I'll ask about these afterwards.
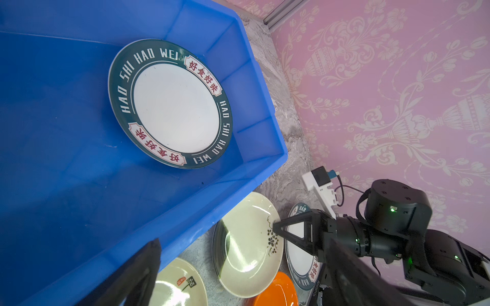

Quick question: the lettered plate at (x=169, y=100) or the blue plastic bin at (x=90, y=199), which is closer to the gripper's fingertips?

blue plastic bin

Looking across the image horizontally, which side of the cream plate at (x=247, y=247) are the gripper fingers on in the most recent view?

left

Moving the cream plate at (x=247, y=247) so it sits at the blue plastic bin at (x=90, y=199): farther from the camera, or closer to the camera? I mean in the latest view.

closer

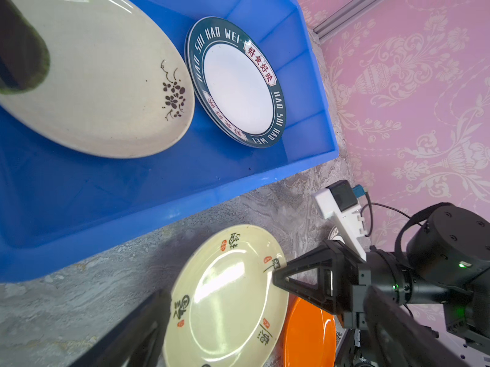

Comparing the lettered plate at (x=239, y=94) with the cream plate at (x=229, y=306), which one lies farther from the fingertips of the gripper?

lettered plate

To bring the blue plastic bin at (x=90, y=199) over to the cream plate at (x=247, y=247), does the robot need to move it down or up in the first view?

down

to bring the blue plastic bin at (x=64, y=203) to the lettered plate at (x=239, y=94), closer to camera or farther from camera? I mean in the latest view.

farther

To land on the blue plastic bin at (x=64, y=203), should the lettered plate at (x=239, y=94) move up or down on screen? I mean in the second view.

down

